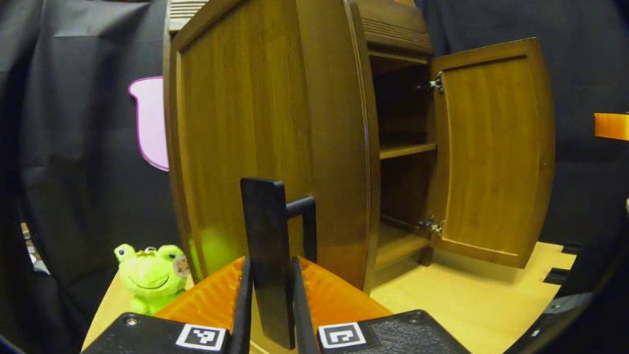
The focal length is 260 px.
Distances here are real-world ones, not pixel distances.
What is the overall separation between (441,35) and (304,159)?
1.364 m

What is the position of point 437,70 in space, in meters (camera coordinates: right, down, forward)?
(0.287, -0.254, 0.482)

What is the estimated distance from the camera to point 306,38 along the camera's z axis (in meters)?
0.125

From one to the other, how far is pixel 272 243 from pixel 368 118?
8.1cm

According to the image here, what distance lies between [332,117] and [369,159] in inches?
1.24

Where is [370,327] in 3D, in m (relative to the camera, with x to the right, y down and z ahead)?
(0.020, 0.055, 0.067)

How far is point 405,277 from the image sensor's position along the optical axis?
597mm

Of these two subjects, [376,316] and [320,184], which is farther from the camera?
[320,184]

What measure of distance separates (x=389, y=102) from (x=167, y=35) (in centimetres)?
56.9

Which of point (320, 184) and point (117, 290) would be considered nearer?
point (320, 184)

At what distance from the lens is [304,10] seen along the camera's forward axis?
12.0 cm

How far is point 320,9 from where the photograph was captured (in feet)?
0.374

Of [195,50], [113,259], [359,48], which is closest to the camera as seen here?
[359,48]

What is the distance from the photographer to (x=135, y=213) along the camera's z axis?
553mm

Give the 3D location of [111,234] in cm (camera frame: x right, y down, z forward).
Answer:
(-52.4, 20.1, 51.4)

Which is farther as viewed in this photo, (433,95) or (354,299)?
(433,95)

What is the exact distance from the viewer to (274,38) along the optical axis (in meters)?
0.148

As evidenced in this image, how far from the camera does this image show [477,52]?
15.12 inches

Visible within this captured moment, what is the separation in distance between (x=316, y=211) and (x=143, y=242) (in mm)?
662

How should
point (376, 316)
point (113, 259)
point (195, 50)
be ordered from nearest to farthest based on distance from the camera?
point (376, 316) < point (195, 50) < point (113, 259)

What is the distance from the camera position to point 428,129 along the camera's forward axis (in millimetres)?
558

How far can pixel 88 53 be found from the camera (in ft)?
1.189

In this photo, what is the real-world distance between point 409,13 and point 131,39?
0.705 meters
